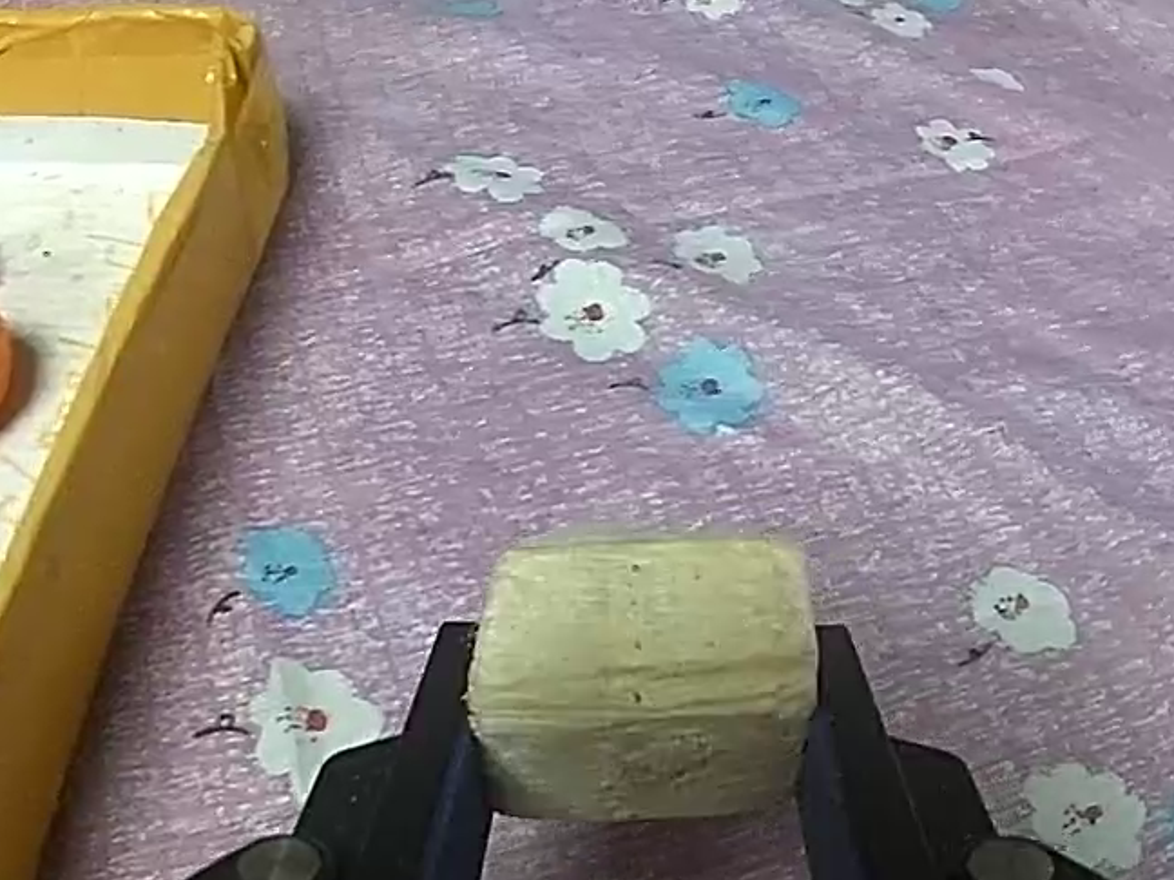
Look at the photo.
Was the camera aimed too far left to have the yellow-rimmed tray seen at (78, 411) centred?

no

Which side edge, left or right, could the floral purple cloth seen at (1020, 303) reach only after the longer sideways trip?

left

